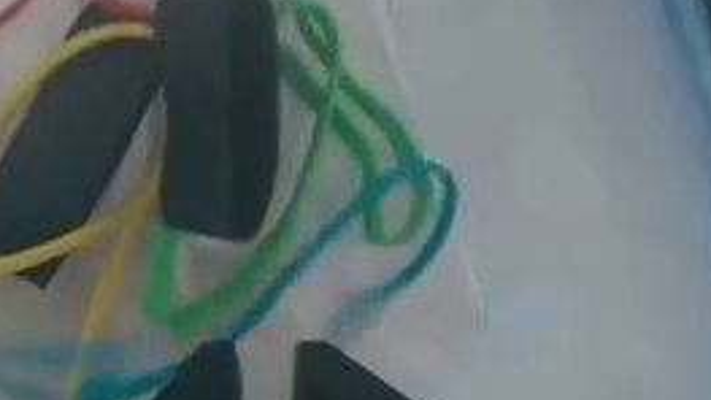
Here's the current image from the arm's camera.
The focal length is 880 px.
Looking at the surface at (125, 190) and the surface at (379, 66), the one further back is the surface at (379, 66).
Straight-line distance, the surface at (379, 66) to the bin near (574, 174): 57 mm.
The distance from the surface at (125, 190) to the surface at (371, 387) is 107 mm.
